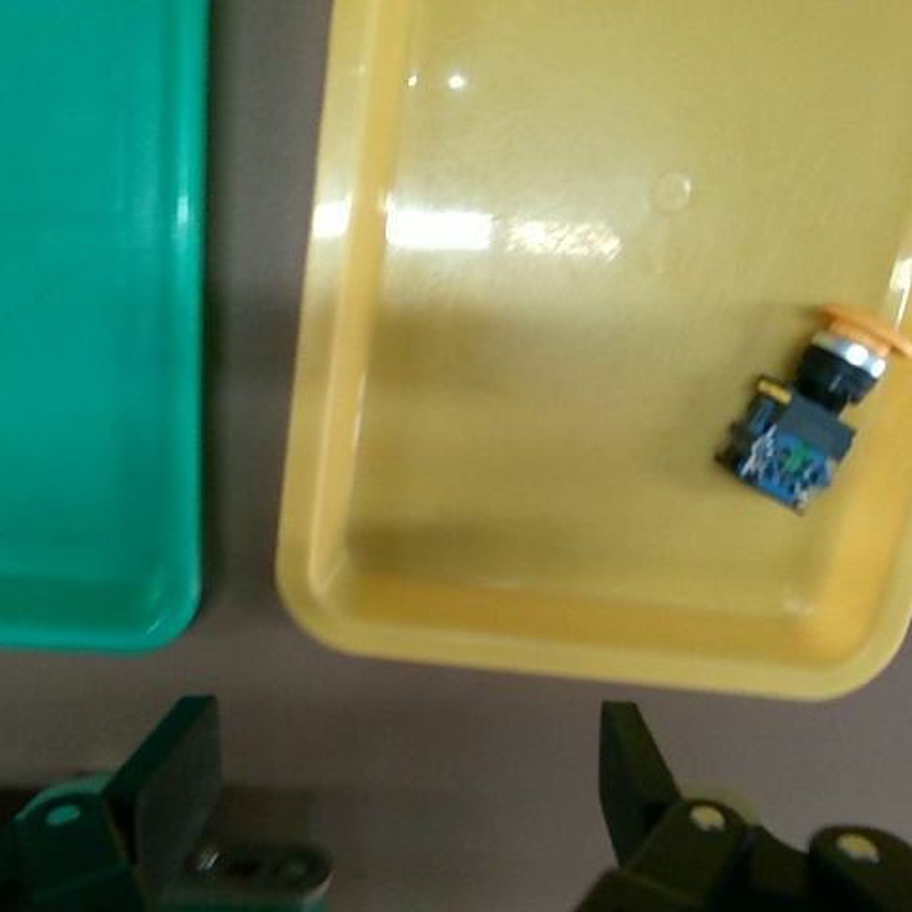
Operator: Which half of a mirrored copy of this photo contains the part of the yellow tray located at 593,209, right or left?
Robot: left
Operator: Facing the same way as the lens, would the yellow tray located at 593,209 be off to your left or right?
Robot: right
